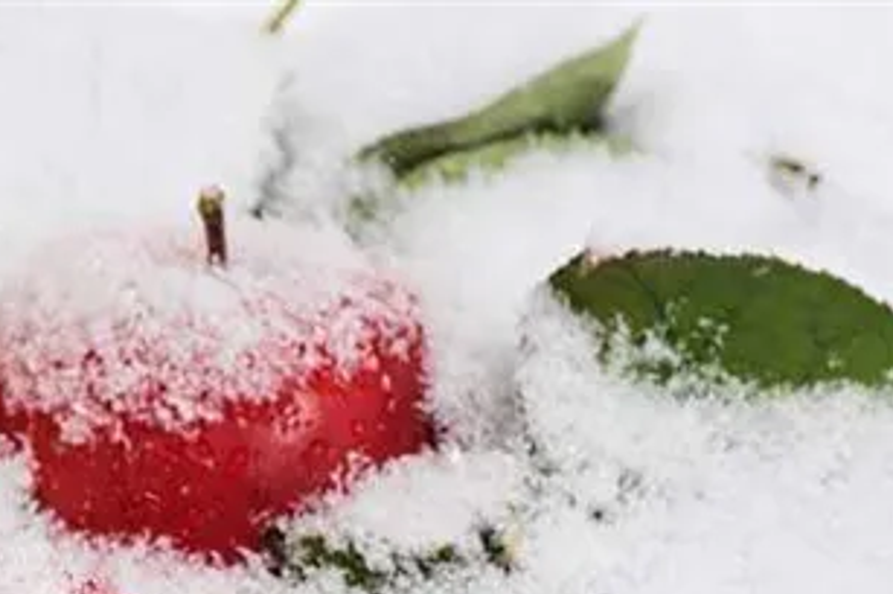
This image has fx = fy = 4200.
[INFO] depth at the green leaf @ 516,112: 0.733 m
